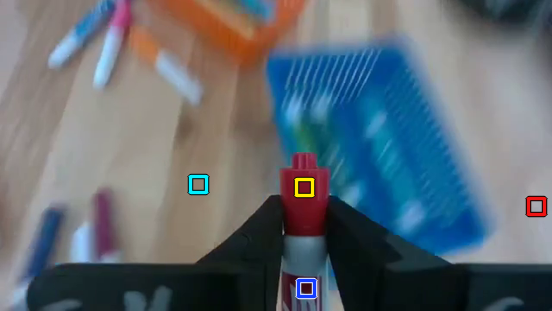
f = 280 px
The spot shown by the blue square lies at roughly 0.094 m from the camera.
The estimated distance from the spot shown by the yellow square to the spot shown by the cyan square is 0.139 m.
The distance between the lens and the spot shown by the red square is 0.257 m.
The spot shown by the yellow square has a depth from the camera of 0.095 m.
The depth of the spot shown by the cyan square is 0.215 m.
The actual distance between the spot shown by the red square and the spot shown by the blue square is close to 0.281 m.
